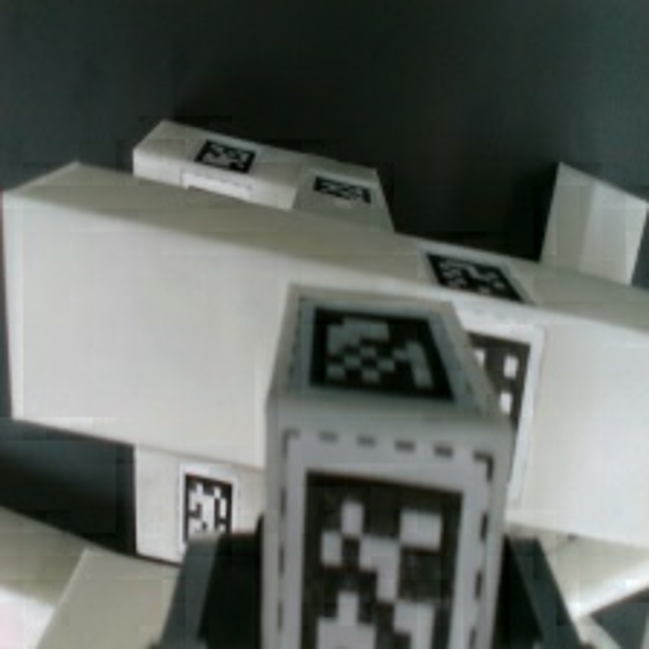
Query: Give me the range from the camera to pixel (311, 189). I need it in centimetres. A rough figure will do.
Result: 16cm.
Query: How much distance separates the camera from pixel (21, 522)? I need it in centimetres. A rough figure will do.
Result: 23cm.
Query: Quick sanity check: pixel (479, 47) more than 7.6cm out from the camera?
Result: Yes.
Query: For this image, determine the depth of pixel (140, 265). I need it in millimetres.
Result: 103mm.
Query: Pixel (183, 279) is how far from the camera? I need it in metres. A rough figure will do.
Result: 0.10m.
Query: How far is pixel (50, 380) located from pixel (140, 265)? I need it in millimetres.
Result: 29mm.
